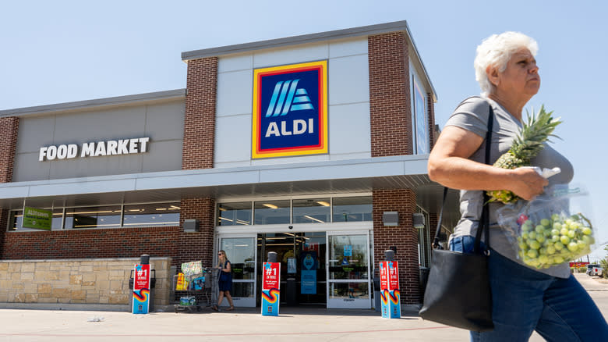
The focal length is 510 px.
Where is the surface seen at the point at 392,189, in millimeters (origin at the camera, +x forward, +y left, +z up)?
(13797, -2414, -500)

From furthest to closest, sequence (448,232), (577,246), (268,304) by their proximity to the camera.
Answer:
(448,232), (268,304), (577,246)

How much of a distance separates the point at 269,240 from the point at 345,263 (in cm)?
257

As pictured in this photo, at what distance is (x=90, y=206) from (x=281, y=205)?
7.04 metres

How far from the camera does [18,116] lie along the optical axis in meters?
18.5

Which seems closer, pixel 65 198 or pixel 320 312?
pixel 320 312

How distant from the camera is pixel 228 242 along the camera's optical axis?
1547cm

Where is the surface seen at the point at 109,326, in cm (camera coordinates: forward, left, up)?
(888, 341, -273)

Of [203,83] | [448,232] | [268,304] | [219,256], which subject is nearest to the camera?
[268,304]

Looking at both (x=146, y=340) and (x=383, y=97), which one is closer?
(x=146, y=340)

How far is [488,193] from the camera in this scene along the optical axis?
1.90 meters

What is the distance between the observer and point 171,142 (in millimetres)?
16406

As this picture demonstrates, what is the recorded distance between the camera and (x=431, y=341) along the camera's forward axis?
22.9 feet

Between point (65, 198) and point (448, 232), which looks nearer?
point (65, 198)

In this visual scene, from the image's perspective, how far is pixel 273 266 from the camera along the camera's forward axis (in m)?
11.6

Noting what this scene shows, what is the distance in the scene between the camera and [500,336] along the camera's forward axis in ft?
6.16

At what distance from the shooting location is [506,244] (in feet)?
6.16

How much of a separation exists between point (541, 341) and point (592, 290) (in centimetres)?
2026

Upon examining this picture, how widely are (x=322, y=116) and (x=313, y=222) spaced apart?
3.11m

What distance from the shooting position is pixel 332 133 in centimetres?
1474

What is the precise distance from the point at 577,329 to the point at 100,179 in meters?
14.7

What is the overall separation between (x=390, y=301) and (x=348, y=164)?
3464mm

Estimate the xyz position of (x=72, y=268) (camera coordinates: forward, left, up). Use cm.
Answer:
(1441, 661, -279)
